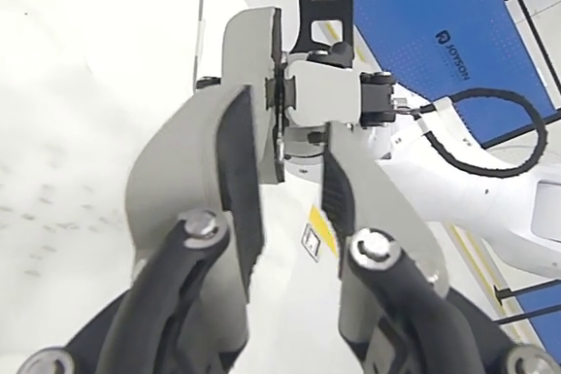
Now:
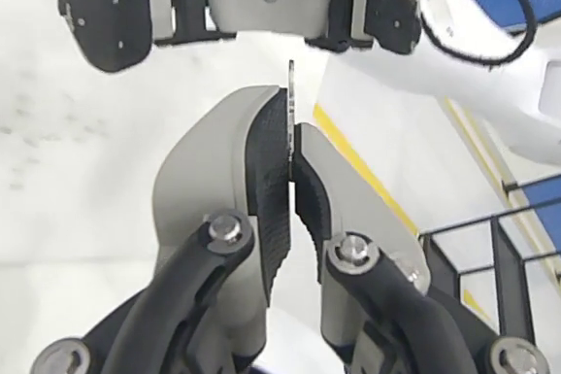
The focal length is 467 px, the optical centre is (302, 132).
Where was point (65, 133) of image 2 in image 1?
[81, 221]
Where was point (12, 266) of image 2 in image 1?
[18, 351]
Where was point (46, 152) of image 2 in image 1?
[62, 238]
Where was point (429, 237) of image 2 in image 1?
hidden
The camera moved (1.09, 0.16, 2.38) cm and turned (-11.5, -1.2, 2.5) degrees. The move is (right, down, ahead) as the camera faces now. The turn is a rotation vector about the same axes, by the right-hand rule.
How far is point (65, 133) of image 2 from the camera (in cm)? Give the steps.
Match in image 1: (81, 221)
Lens distortion: small
Without the rotation = (81, 221) rotated by (11.5, 1.2, -2.5) degrees = (99, 135)
Shift in x = 99 - 65 = 34 px
Pixels from centre = 99 - 302 = -203 px
Depth = (focal length * move right - pixels from centre * move ahead) / shift = (467 * 1.09 - (-203) * 2.38) / 34 = (509.03 - (-483.14)) / 34 = 992.17 / 34 = 29.2 cm
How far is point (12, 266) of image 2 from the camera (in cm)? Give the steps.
Match in image 1: (18, 351)
Lens distortion: too large to triangulate
Depth ~ 24.6 cm
